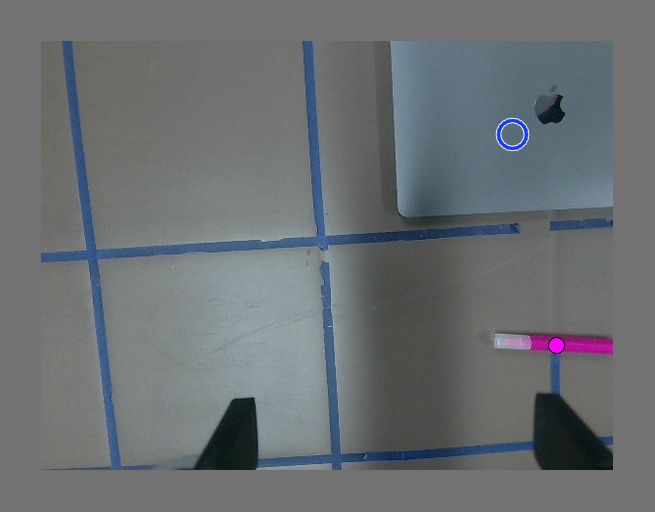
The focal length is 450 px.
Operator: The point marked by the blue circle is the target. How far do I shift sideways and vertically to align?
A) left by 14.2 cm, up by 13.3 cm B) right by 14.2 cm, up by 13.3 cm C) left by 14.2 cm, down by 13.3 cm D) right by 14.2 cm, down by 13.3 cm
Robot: B
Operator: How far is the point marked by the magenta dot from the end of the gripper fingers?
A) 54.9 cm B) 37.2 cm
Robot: B
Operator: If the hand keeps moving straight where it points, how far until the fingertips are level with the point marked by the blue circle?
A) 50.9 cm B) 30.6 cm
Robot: B
